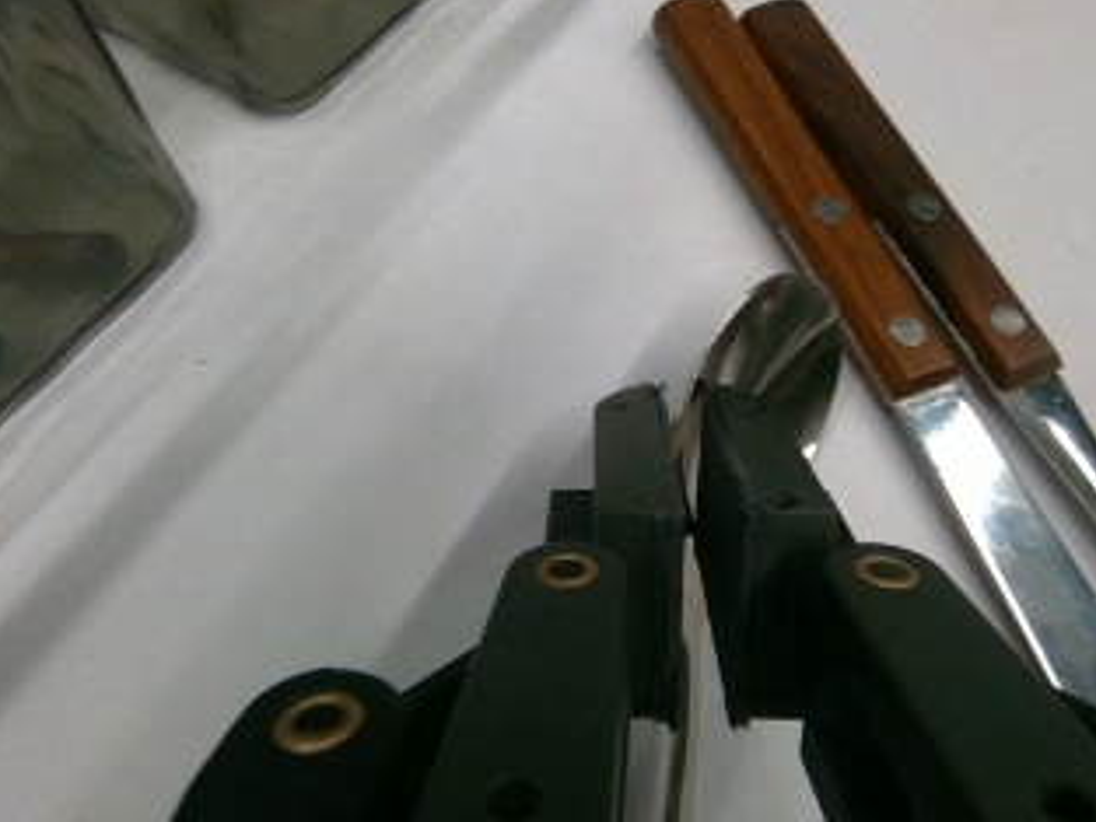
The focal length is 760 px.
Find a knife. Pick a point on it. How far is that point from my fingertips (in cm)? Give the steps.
Where the fingertips would meet: at (677, 452), depth ≈ 11.4 cm
Knife: at (905, 355), depth ≈ 12.7 cm
Ahead = object depth − fingertip depth = 12.7 − 11.4 = 1.3 cm
Right of the fingertips ≈ 3.9 cm
Down from the fingertips ≈ -1.5 cm
Distance = √(ahead² + right² + down²) = √(1.3² + 3.9² + (-1.5)²) = 4.4 cm
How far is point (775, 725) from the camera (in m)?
0.10
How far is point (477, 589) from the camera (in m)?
0.12
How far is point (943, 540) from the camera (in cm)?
12.4
